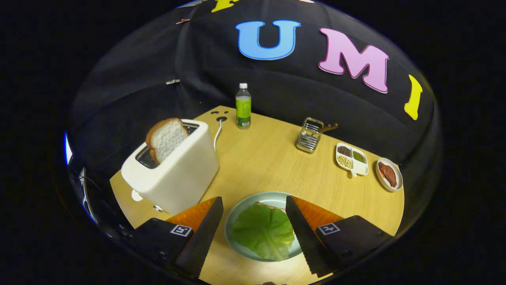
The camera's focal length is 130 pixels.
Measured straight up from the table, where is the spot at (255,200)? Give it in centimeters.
It's 2.3 cm up.
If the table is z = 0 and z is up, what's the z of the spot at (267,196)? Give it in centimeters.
It's 2.6 cm up.
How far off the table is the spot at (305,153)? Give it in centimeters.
Its height is 0.0 cm.
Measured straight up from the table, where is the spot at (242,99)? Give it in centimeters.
It's 14.9 cm up.
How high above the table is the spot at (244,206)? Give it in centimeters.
Its height is 2.4 cm.
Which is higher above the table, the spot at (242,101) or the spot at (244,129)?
The spot at (242,101) is higher.
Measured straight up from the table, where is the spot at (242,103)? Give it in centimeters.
It's 13.1 cm up.
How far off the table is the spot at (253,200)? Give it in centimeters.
It's 2.5 cm up.
